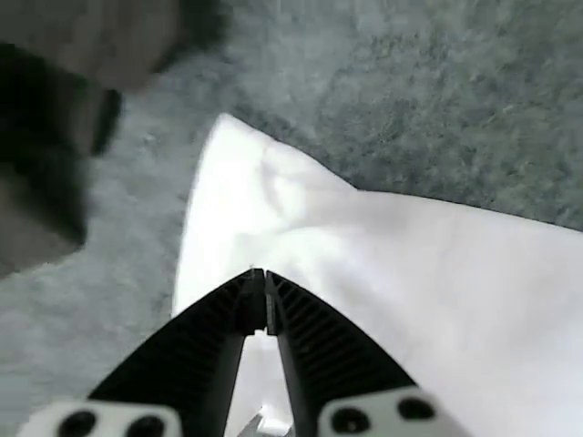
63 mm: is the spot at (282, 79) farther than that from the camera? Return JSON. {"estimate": true}
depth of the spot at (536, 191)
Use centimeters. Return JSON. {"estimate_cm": 16.9}
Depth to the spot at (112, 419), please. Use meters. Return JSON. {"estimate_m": 0.071}
